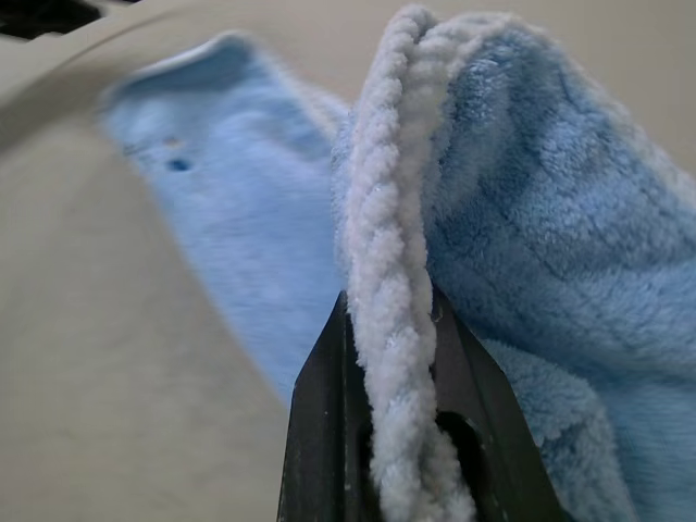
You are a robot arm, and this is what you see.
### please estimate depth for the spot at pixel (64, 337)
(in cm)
About 18.7 cm

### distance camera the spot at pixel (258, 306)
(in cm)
About 16.8 cm

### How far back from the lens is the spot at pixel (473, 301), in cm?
About 9.7 cm

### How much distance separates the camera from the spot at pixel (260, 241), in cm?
About 18.4 cm

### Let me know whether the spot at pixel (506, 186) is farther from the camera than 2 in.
Yes

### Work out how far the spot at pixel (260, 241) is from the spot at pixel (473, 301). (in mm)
About 110 mm

